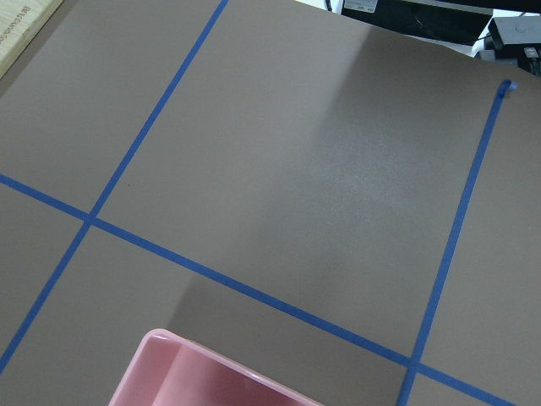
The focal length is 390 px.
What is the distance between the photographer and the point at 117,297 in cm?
44.3

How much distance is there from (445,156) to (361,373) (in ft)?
0.900

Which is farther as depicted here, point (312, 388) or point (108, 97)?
point (108, 97)

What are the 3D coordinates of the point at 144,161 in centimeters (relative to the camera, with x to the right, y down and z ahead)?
(-16.1, -5.1, 49.5)

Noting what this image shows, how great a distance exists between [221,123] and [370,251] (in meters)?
0.246

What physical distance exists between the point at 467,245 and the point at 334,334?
18.3cm

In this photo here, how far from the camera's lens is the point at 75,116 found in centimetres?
52.0

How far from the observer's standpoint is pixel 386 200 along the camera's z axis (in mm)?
467

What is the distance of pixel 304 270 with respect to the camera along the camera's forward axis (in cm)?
44.5

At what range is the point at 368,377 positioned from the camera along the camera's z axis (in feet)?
1.336

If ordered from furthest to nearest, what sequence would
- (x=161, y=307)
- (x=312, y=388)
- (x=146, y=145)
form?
(x=146, y=145), (x=161, y=307), (x=312, y=388)

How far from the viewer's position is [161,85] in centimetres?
52.9

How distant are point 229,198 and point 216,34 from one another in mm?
246

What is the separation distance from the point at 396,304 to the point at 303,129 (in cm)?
23.6

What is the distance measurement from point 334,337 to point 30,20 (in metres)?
0.593

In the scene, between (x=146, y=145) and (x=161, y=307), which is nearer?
(x=161, y=307)

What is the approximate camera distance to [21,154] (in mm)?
505

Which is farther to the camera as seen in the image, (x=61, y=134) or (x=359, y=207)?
(x=61, y=134)

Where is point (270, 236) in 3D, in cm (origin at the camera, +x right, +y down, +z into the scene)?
(-0.1, 4.1, 45.9)

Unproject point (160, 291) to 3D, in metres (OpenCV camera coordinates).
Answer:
(-0.126, 0.102, 0.444)

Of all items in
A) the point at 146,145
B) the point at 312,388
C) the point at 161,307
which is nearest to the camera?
the point at 312,388

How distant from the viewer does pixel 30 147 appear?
508mm

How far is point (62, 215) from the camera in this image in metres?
0.477
